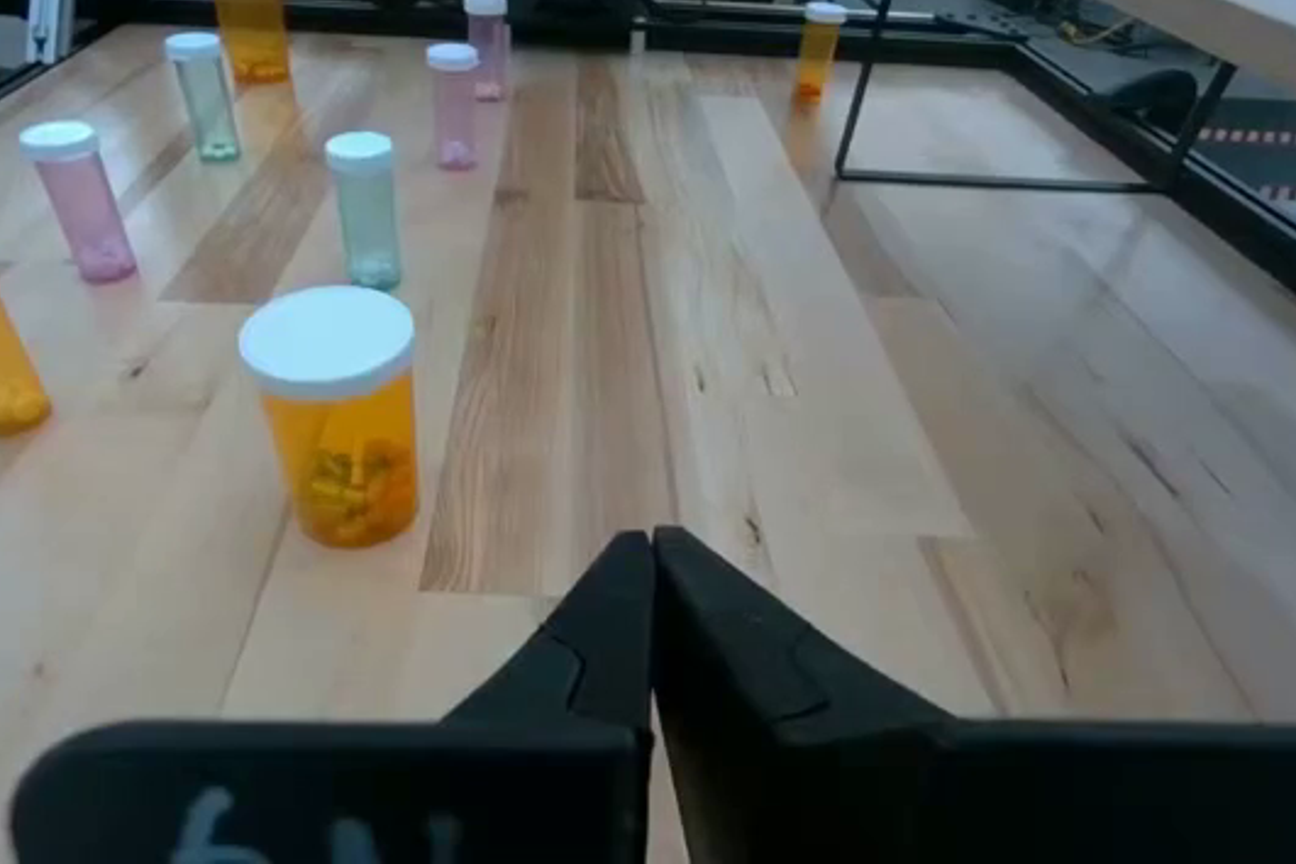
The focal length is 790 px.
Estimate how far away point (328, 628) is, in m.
0.216
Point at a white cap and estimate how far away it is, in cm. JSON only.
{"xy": [330, 338], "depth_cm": 20.6}
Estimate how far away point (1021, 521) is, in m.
0.263
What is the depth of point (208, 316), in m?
0.327
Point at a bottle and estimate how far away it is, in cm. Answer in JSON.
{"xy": [357, 147], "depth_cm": 31.1}
